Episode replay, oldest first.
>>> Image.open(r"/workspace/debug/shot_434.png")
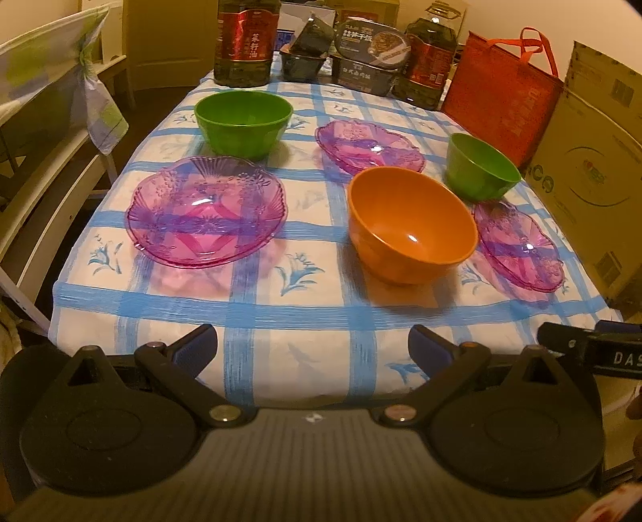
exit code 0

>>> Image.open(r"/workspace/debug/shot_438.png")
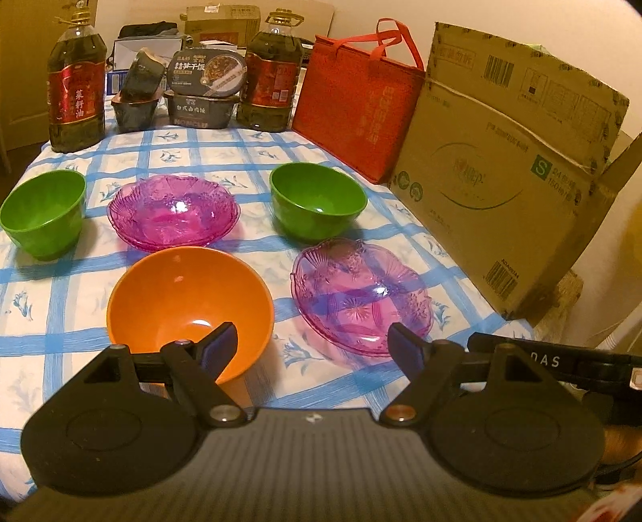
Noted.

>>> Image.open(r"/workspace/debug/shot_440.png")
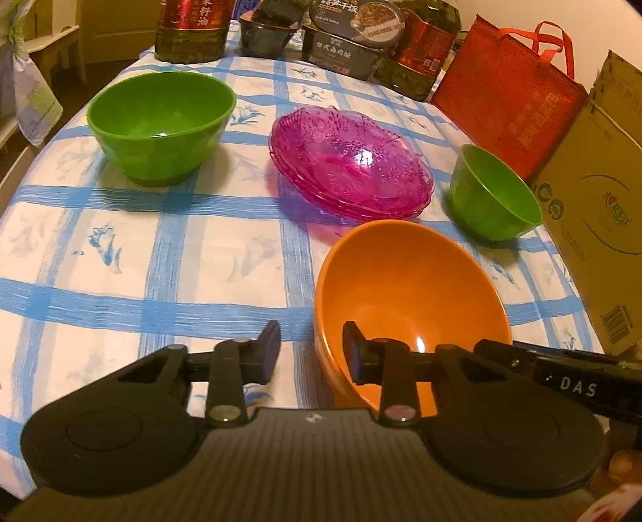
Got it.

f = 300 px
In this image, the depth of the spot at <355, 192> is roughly 32.9 centimeters.
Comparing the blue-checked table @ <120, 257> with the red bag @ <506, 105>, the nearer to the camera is the blue-checked table.
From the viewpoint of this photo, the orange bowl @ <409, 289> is 22.6 centimeters away.
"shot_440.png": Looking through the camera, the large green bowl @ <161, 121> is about 29.0 centimeters away.
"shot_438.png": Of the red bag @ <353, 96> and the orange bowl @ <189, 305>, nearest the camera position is the orange bowl.
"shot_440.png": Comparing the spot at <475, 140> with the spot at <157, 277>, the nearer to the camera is the spot at <157, 277>.
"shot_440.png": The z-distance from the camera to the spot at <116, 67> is 129.7 centimeters.
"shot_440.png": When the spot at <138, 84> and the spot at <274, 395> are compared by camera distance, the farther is the spot at <138, 84>.
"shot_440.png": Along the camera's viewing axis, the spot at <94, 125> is 18.5 centimeters out.
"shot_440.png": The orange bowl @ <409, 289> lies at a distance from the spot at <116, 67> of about 207.6 centimeters.
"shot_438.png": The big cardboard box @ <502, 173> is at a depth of 39.5 centimeters.
